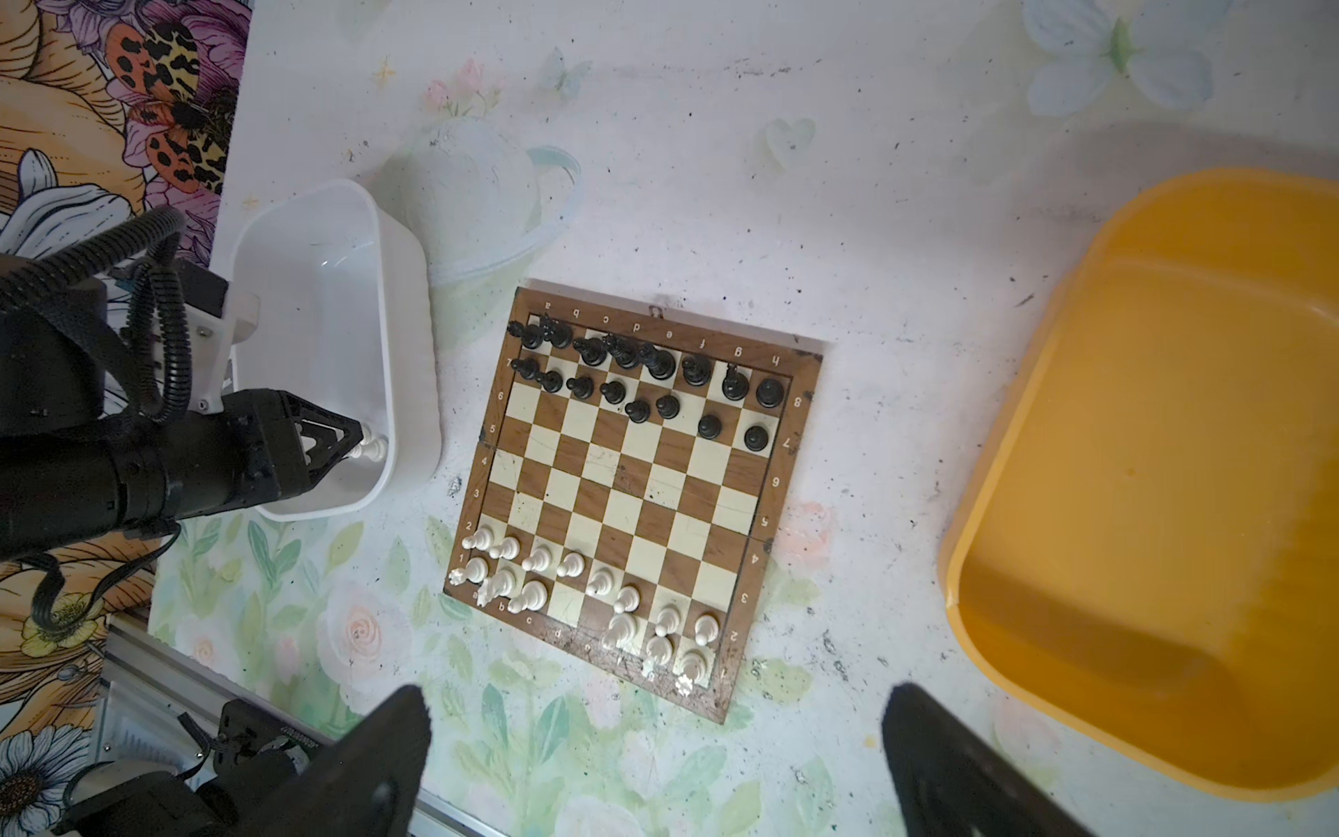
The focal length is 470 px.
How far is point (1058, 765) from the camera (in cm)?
27.2
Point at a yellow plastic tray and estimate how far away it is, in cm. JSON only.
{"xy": [1141, 550], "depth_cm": 26.1}
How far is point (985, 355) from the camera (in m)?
0.289
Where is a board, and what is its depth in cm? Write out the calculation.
Position in the image: (662, 501)
Opposite edges: (475, 457), (773, 534)
Apparent size = √((773 − 475)² + (534 − 457)²) = 308 px
True size ≈ 23.7 cm
Distance from the camera = focal length × true size ÷ apparent size = 470 × 23.7 ÷ 308 = 36.2 cm
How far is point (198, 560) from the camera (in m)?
0.496
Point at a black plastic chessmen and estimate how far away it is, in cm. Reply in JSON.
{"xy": [755, 437], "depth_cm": 30.8}
